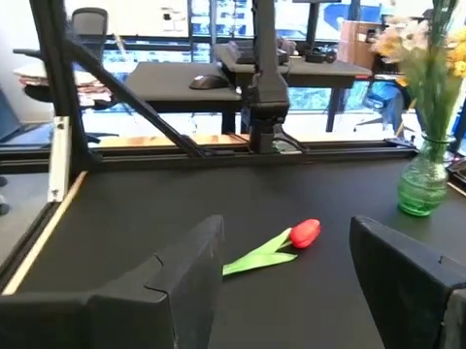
TCP vertical move in camera frame for the green leaf located at (x=254, y=261):
down
the green leaf located at (x=254, y=261) L-R distance from jaws:
left by 2.4 cm
camera depth of the green leaf located at (x=254, y=261):
39.2 cm
